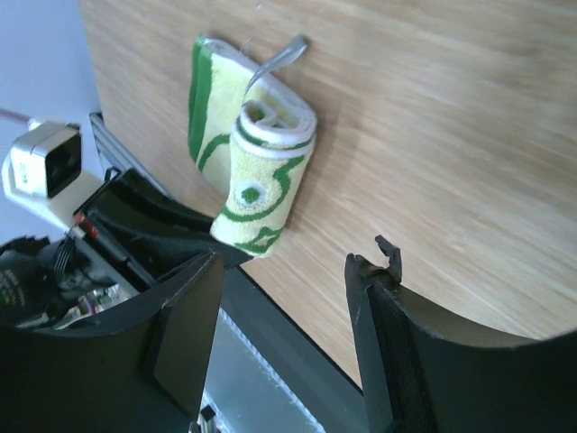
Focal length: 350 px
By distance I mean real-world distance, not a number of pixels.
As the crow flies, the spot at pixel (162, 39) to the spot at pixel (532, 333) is 384 millimeters.
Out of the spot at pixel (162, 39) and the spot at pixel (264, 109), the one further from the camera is the spot at pixel (162, 39).
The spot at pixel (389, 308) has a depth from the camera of 88 millimeters.
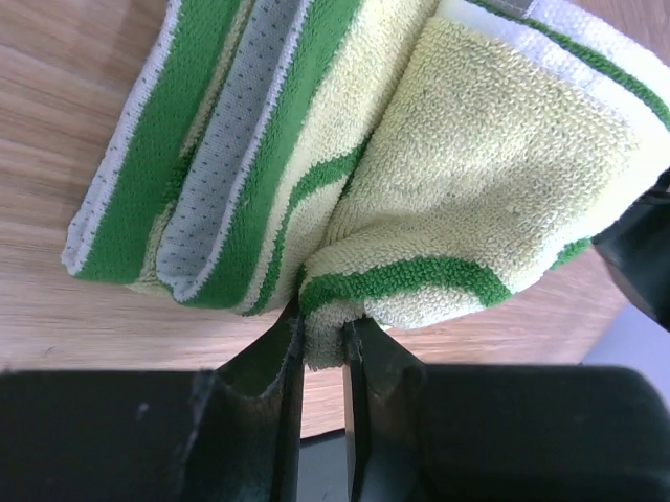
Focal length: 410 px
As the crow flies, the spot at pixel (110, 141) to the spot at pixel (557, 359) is 568 millimeters.
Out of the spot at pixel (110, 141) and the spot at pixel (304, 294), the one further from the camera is the spot at pixel (304, 294).
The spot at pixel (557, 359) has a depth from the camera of 521 millimeters.
